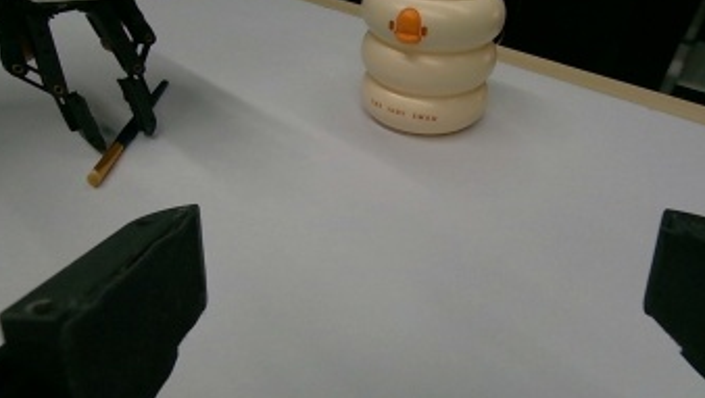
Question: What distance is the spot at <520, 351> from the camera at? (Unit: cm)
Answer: I'd estimate 20.1 centimeters.

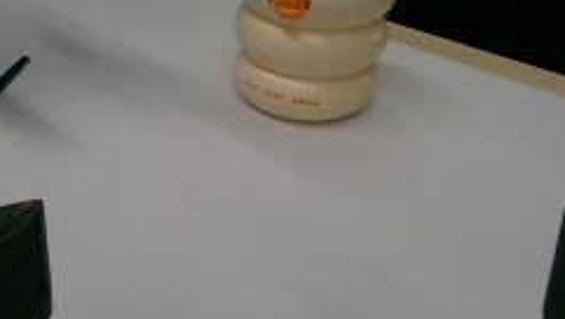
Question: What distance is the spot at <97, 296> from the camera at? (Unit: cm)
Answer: I'd estimate 21.8 centimeters.

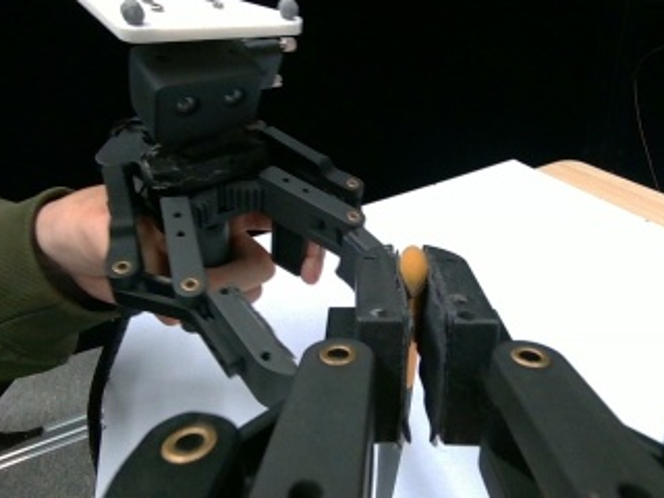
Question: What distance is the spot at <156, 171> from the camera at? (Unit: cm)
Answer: I'd estimate 17.9 centimeters.

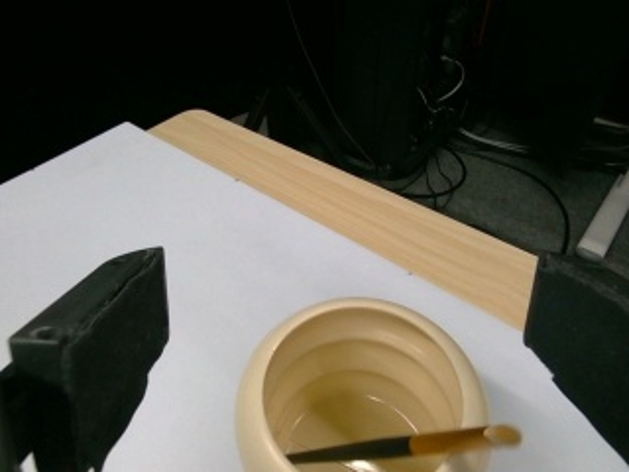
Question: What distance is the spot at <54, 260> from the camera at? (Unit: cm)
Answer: I'd estimate 36.5 centimeters.

